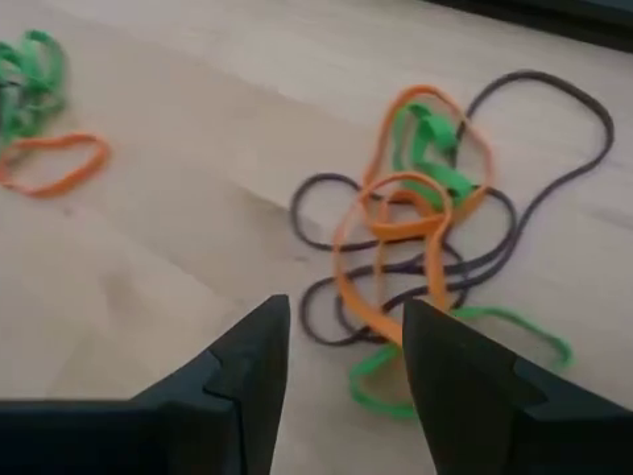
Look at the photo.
Camera-to-spot at pixel (572, 302) range (mm)? 150
Give me the direct distance from the spot at pixel (268, 368) to the spot at pixel (234, 106). Give it in mm. 164
Depth-wise, the spot at pixel (572, 73) or the spot at pixel (234, 106): which comes first? spot at pixel (572, 73)
